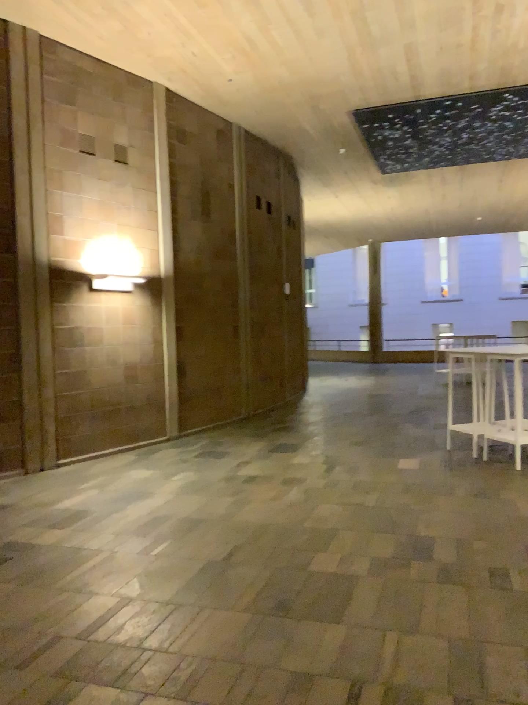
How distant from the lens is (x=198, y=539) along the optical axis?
160 inches

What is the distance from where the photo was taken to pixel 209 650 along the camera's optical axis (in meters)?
2.68

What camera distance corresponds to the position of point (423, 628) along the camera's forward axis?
2.81 meters

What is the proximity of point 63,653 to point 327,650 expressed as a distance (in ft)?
3.98

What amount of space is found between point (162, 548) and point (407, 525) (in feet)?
5.65

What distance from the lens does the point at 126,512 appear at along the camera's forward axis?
4.71 meters

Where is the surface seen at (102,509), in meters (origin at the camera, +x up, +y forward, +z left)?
(-1.35, 4.81, 1.32)

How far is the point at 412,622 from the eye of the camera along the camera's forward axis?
2859 mm

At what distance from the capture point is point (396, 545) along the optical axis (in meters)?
3.85

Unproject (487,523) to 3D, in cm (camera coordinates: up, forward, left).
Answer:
(-127, 419, -160)

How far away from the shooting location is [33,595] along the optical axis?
3328 mm

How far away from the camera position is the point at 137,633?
2.85 meters

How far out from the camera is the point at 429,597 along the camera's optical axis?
311 centimetres

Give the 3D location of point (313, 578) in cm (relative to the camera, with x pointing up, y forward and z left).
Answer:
(-135, 339, -29)
